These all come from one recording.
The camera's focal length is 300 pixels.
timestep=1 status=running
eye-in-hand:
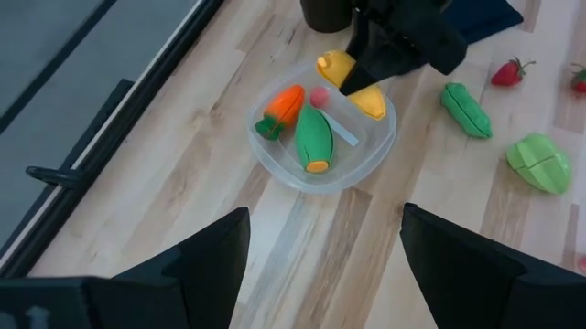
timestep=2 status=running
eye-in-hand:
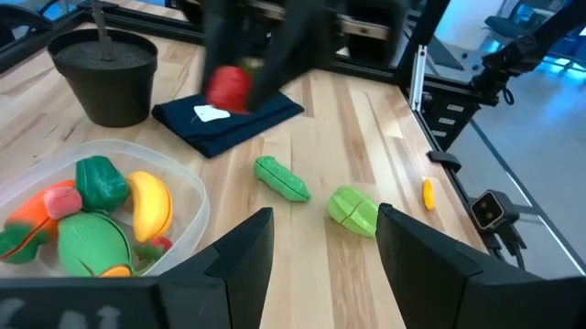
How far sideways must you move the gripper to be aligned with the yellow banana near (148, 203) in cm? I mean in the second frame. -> 15.9 centimetres to the left
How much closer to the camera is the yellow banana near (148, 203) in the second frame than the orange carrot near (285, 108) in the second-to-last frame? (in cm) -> 9.1 centimetres
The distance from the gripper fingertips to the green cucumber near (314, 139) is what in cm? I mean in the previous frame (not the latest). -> 25.8 centimetres
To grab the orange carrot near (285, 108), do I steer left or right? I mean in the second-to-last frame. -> left
